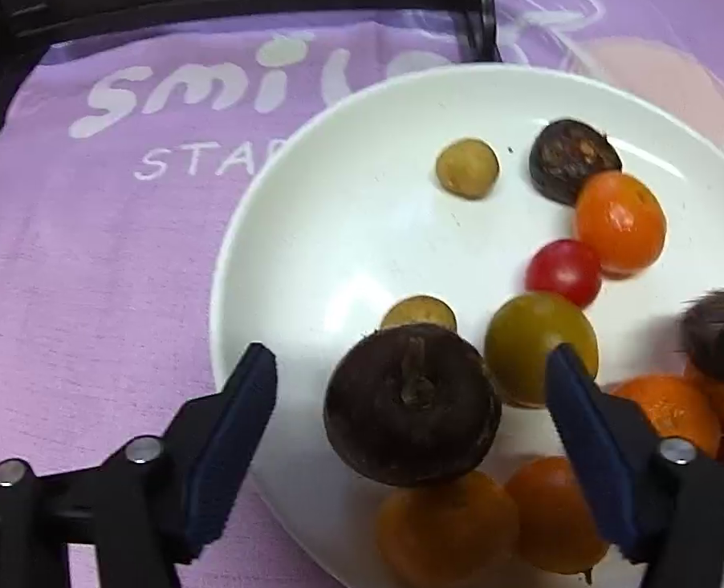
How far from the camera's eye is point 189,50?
10.97 inches

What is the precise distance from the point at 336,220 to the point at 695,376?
151 mm

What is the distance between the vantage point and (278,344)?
17.6cm

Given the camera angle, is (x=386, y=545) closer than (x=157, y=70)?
Yes

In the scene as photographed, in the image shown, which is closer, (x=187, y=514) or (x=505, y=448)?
(x=187, y=514)

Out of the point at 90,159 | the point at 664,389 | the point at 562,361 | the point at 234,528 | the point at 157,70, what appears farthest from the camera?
the point at 157,70

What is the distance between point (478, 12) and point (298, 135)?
0.13 m

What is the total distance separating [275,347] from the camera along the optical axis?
6.85 inches

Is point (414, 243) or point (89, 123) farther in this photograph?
point (89, 123)

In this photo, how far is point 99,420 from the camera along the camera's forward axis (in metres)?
0.17

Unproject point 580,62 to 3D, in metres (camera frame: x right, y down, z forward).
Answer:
(0.136, -0.143, 0.262)

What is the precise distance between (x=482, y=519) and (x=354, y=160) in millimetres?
156

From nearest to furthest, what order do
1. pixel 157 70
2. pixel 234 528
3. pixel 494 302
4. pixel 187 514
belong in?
pixel 187 514 → pixel 234 528 → pixel 494 302 → pixel 157 70

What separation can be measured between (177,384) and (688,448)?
0.555 feet

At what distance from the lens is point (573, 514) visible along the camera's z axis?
0.393 ft

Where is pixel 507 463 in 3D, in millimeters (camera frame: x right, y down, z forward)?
(49, 60, 160)

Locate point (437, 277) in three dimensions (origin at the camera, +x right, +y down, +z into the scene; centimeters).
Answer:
(3.0, -0.6, 19.9)

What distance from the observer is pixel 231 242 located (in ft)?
0.57

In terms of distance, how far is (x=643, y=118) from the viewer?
0.21 meters

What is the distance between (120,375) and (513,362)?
149mm

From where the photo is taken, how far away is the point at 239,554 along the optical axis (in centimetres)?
15.1

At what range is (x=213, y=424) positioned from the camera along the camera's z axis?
0.291 ft

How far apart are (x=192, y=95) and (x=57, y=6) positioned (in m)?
0.15
